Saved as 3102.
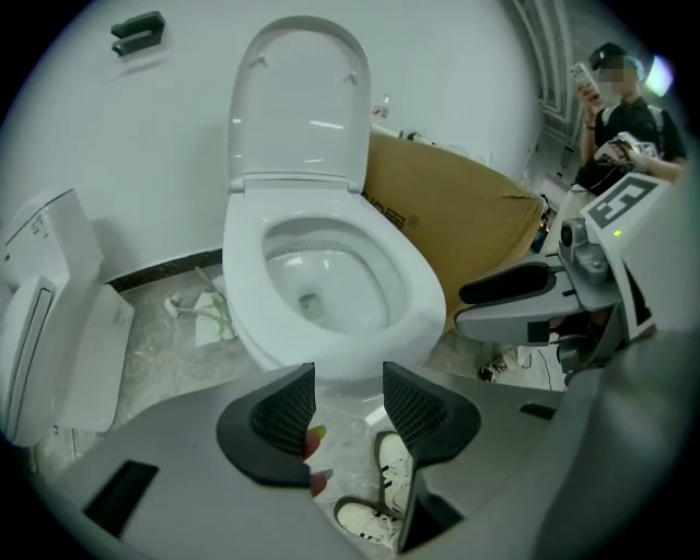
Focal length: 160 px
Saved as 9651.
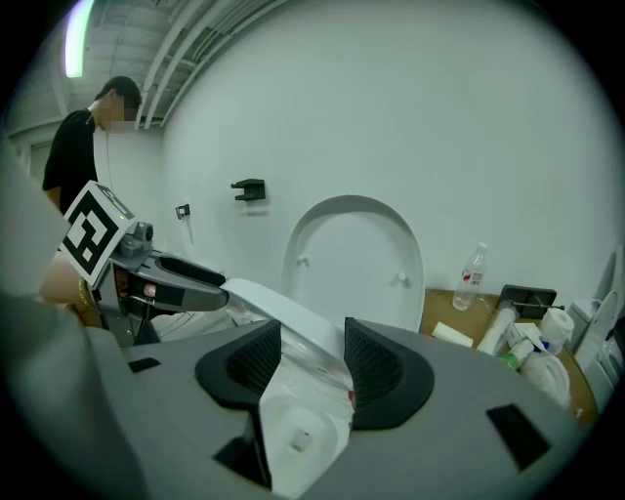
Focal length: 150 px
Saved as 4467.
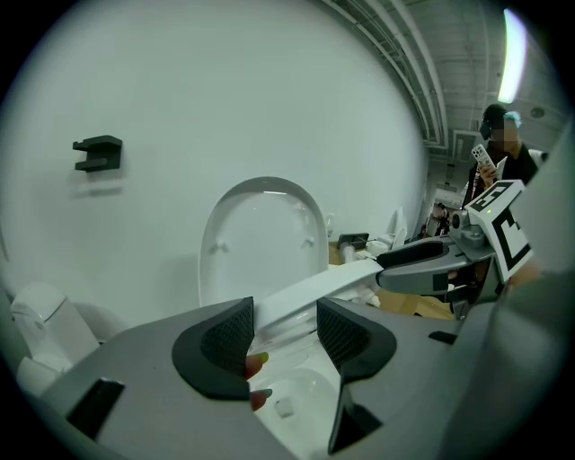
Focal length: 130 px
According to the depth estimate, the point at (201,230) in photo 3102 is 58.4 cm from the camera.
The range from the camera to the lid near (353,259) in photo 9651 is 33.9 cm.
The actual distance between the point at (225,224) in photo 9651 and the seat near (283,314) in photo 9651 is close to 103.6 cm.
